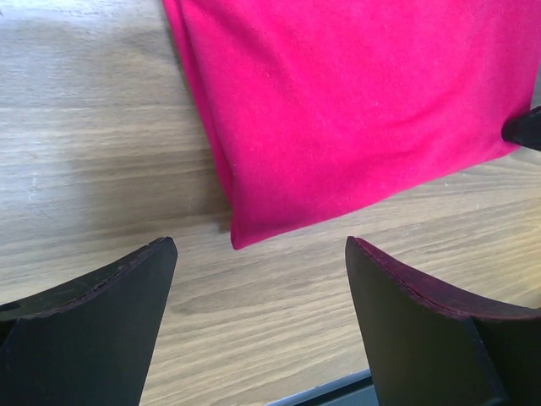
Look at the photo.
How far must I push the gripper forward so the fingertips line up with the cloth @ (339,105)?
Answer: Roughly 0.067 m
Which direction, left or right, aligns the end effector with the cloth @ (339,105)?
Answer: Right
